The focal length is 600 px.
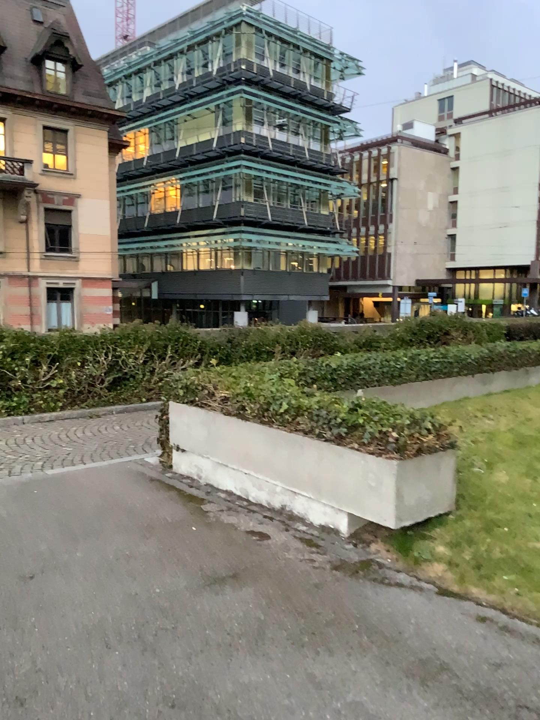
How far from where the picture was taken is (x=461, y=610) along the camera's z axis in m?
2.92

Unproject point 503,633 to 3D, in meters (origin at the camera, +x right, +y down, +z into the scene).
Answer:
(1.06, 1.27, 2.71)

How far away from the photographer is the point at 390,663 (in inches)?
98.2

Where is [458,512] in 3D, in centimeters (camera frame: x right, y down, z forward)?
(127, 107, 400)

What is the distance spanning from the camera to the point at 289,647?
8.69 feet

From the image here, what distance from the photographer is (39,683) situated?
242cm

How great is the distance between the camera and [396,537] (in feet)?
12.4

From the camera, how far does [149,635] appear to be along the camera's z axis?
2.75m

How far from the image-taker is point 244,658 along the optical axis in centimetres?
257

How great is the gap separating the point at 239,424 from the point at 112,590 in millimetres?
1856

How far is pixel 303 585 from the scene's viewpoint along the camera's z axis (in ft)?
10.6

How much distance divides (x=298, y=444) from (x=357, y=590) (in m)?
1.29

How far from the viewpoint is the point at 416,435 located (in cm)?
381

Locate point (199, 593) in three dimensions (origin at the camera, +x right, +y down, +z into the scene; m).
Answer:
(-0.37, 1.28, 3.16)

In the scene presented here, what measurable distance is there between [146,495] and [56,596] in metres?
1.72
